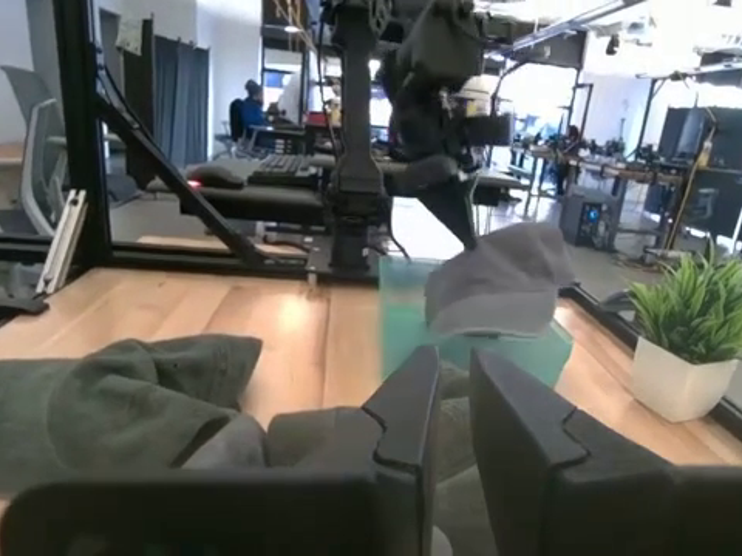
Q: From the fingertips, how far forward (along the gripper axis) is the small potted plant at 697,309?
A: approx. 32.4 centimetres
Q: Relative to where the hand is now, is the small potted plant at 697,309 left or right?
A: right
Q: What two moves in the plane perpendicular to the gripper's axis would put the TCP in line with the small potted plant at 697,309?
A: 25.1 centimetres right, 12.9 centimetres down
